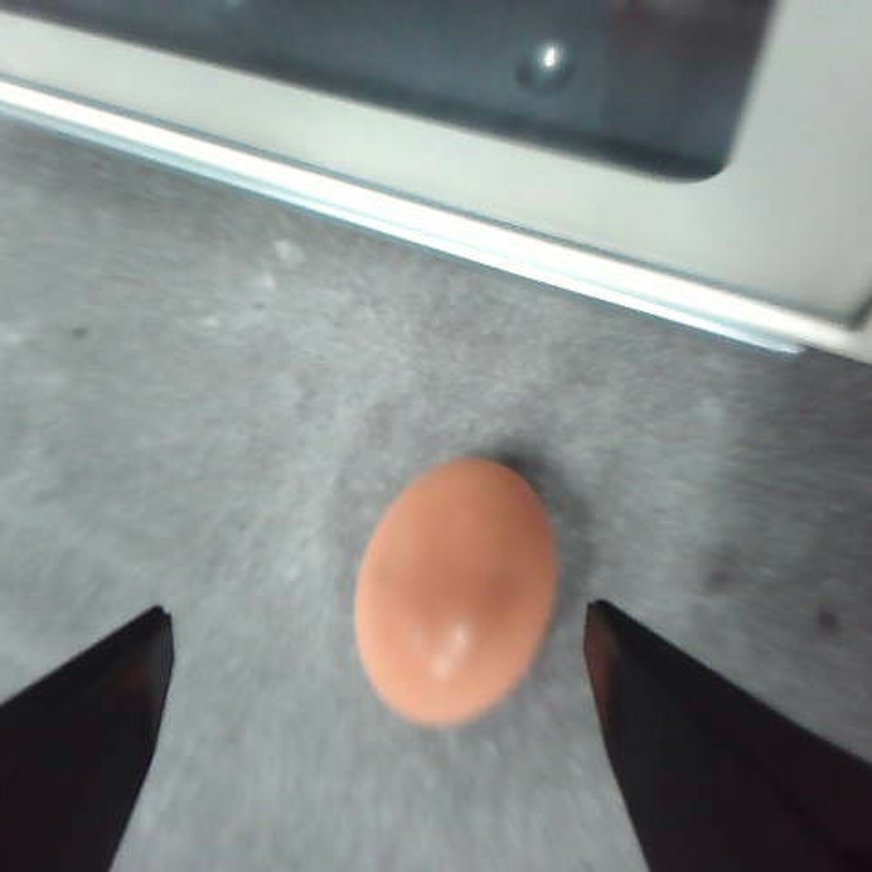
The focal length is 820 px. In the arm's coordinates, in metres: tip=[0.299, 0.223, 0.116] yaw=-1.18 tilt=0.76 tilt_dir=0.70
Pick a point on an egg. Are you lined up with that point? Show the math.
Egg: pixel (455, 589)
Going straight down, the gripper lands at: (447, 657)
Offset right in the image ≈ 0.002 m
Offset up in the image ≈ 0.013 m
Image right, in the arm's axes = (cos(yaw), sin(yaw)) = (cos(-1.18), sin(-1.18)) = (0.381, -0.925)
Image up, in the arm's axes = (-sin(yaw), cos(yaw)) = (0.925, 0.381)
Move = offset right · image right + offset up · image up = 0.002 · (0.381, -0.925) + 0.013 · (0.925, 0.381) = (0.013, 0.003) m
Goal = tip + move = (0.299, 0.223) + (0.013, 0.003) = (0.312, 0.226) m
Length of the move = √(0.013² + 0.003²) = 0.013 m
Lined up (within 0.02 m)? 0.013 < 0.02, so yes
